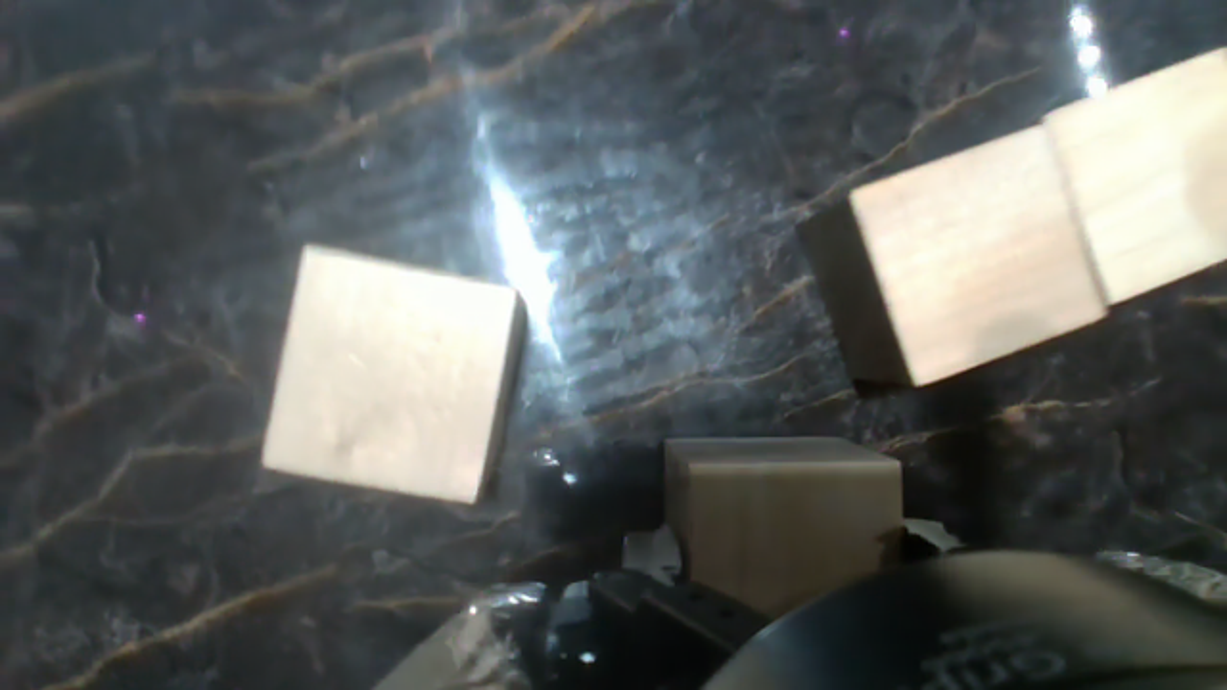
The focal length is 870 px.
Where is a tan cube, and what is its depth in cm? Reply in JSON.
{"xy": [948, 252], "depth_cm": 20.7}
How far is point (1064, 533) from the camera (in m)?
0.261
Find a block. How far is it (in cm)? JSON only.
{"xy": [403, 336], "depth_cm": 19.5}
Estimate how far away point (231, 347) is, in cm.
24.0
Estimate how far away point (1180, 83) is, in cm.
21.0
